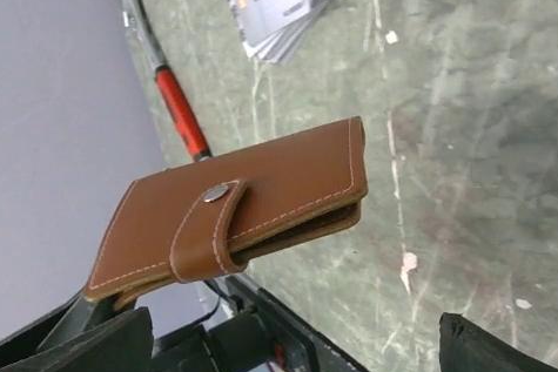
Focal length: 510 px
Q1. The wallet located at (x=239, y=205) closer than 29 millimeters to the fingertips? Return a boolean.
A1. False

